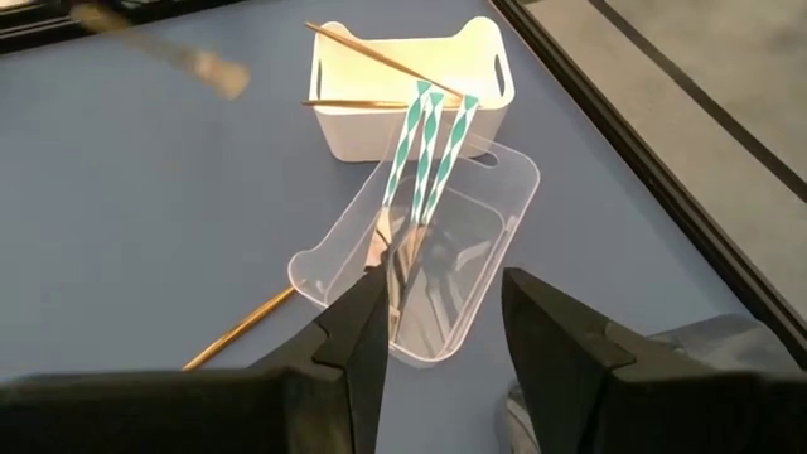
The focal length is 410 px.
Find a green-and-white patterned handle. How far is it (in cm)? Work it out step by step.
Location: (469, 105)
Endpoints: (421, 223), (472, 97)
Apparent size = sqrt((472 - 421)^2 + (223 - 97)^2) = 136 px
Actual size ≈ 11.9 cm
Distance from the camera = focal length * actual size / apparent size = 410 * 11.9 / 136 = 35.9 cm
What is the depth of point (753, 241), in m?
1.332
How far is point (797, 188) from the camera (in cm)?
143.4
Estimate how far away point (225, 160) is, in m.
0.451
